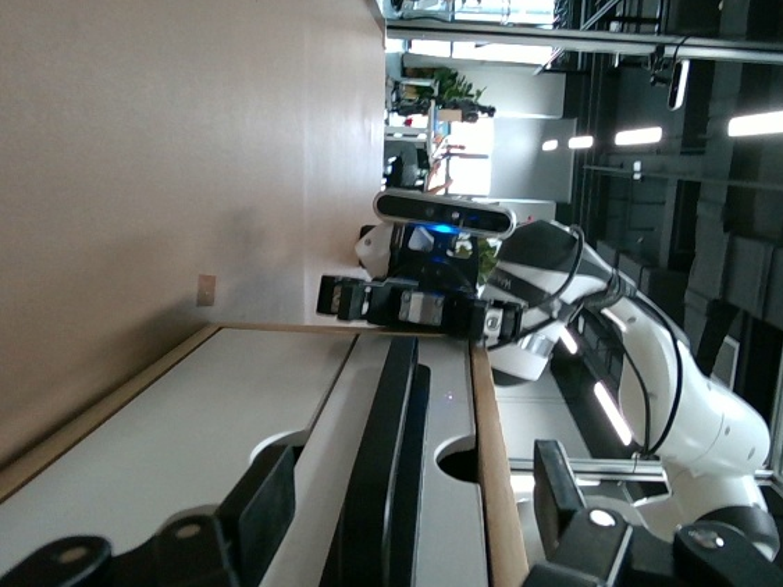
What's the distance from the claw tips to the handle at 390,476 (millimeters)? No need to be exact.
19 mm.

